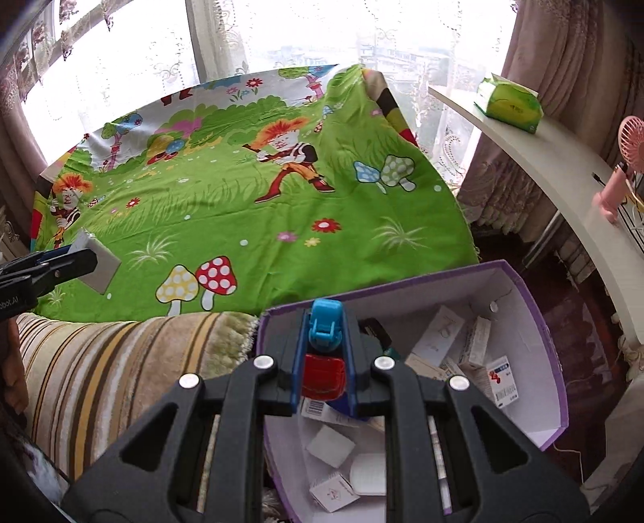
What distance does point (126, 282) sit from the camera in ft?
0.864

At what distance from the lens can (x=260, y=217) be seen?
12.81 inches

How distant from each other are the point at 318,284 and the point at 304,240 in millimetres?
65

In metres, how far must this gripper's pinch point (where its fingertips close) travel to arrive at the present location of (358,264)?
0.146

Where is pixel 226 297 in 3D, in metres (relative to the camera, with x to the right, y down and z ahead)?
(-0.107, 0.051, 0.250)

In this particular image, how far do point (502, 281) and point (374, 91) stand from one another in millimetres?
357

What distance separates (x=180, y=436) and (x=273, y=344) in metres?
0.054

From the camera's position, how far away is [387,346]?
0.276 m

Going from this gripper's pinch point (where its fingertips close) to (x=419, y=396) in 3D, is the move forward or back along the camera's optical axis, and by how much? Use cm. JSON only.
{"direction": "back", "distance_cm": 6.9}

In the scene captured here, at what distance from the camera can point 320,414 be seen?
0.225 meters

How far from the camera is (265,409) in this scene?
65 mm

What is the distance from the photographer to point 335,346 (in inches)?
4.72

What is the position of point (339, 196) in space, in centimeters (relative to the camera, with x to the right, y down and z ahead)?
(1.9, -7.7, 34.7)

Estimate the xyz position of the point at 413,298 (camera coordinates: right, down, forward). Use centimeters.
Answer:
(10.2, 5.6, 27.4)

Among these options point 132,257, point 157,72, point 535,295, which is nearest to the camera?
point 132,257

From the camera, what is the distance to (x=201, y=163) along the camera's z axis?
17.43 inches

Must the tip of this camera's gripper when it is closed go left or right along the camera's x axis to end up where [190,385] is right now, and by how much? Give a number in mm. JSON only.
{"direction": "left", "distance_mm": 43}

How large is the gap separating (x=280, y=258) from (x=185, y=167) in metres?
0.346

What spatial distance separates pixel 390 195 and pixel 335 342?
254mm

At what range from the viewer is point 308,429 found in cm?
22.5

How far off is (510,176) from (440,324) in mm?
814

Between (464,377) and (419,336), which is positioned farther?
(419,336)

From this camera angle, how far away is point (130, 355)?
13.8 cm

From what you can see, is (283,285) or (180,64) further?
(180,64)

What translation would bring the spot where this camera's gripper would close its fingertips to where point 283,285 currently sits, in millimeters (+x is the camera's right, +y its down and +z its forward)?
(-44, -1, 121)

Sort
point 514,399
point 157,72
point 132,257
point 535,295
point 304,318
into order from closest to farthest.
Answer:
point 304,318 < point 514,399 < point 132,257 < point 157,72 < point 535,295

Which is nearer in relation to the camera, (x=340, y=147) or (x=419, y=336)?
(x=419, y=336)
